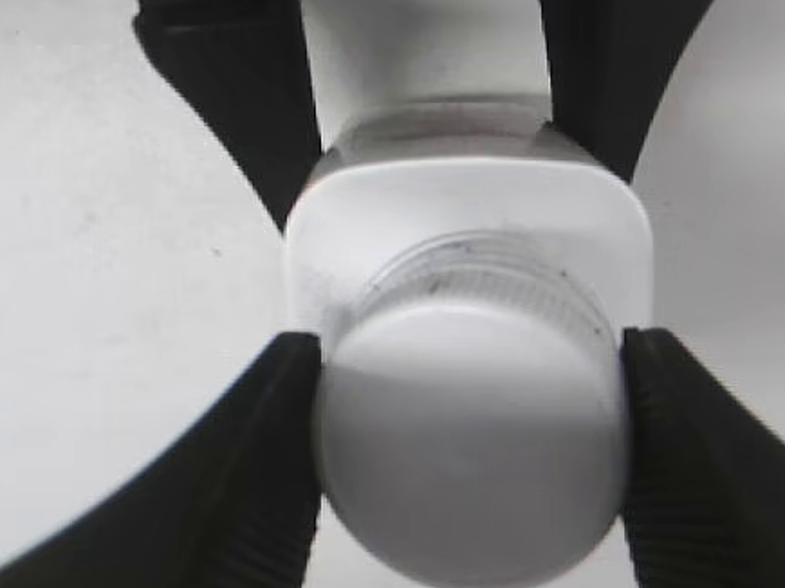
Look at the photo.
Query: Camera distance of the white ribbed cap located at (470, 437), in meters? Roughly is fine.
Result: Around 0.09 m
